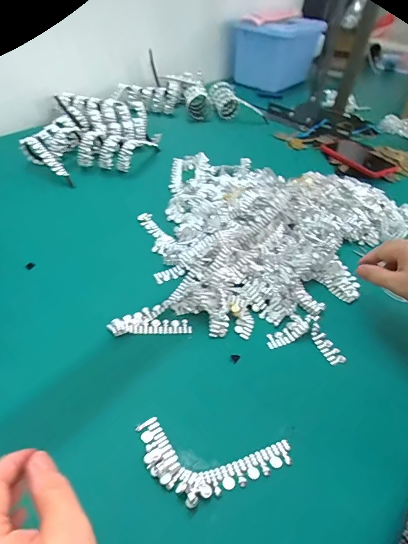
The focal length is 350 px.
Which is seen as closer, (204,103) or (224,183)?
(224,183)

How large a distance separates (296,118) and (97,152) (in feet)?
1.713

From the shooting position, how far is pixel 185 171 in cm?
69.5

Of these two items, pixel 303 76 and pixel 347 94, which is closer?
pixel 347 94

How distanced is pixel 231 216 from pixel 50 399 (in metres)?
0.347

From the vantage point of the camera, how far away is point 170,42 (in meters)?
1.127

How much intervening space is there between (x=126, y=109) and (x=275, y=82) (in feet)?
1.900

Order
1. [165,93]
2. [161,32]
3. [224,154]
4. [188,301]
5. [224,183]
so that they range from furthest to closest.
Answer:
[161,32] → [224,154] → [165,93] → [224,183] → [188,301]

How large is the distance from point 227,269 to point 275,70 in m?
0.929

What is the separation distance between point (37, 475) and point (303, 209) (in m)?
0.471

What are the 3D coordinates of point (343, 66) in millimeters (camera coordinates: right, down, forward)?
(346, -509, 863)

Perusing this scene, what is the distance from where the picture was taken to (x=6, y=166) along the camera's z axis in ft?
2.145

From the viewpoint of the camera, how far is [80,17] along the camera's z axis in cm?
146.2

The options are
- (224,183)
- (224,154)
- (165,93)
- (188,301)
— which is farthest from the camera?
(224,154)

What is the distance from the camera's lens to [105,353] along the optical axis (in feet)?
1.378

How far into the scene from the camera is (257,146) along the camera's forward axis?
2.905 ft

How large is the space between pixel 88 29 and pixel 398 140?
4.298 ft

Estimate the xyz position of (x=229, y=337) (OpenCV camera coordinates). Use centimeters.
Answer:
(3.0, 7.8, 42.1)

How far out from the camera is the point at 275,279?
46.8 centimetres

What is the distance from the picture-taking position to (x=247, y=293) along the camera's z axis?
454 mm

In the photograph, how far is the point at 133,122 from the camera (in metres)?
0.729

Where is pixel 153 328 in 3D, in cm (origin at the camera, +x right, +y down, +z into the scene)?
(-6.1, 6.8, 42.5)

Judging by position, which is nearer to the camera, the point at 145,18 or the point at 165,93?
the point at 165,93
